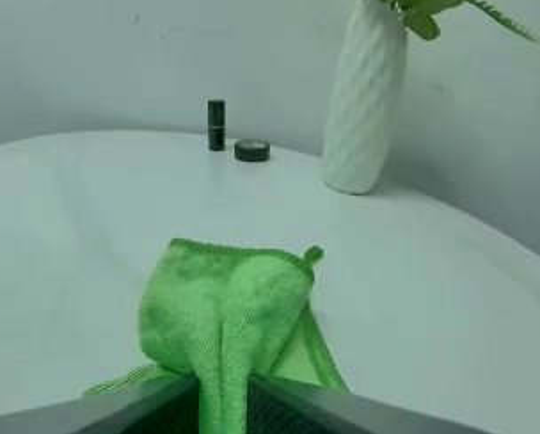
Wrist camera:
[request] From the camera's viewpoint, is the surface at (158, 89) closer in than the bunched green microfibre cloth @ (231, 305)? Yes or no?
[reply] No
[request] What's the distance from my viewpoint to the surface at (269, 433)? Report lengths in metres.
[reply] 0.078 m
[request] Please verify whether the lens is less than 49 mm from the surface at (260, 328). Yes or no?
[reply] No
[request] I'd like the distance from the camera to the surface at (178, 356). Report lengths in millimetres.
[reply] 106 mm
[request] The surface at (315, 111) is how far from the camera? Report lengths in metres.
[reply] 0.414 m
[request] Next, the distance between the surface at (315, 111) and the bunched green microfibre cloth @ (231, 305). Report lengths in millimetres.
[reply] 369 mm
